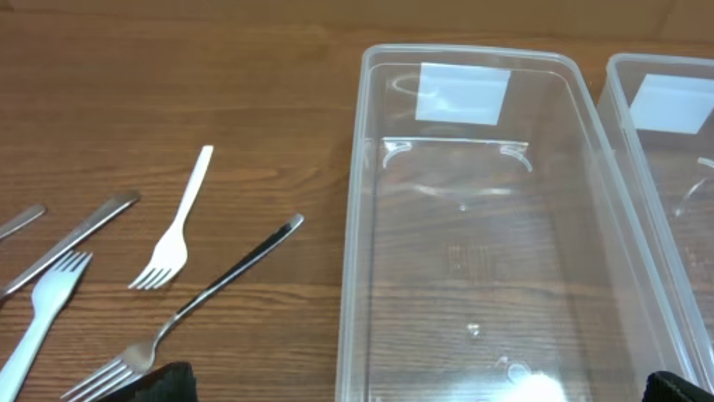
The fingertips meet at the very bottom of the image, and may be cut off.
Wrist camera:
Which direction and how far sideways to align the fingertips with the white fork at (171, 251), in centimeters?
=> left 19.9 cm
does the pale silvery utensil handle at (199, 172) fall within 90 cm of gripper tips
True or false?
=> true
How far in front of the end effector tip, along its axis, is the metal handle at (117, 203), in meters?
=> 0.282 m
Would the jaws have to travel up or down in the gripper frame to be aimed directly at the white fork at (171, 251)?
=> down
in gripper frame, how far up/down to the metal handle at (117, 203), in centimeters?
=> down 8.2 cm
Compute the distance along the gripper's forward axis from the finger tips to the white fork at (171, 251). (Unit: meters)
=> 0.245 m
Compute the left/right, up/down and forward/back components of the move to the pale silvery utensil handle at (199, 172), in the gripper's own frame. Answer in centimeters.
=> left 20.2 cm, then down 6.9 cm, then forward 32.2 cm
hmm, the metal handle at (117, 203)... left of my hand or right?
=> left
